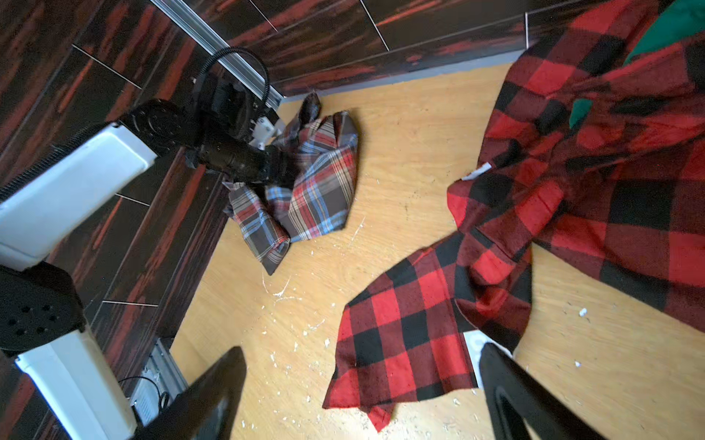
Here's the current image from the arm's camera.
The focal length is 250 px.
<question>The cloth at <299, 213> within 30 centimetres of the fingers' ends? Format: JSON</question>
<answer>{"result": false}</answer>
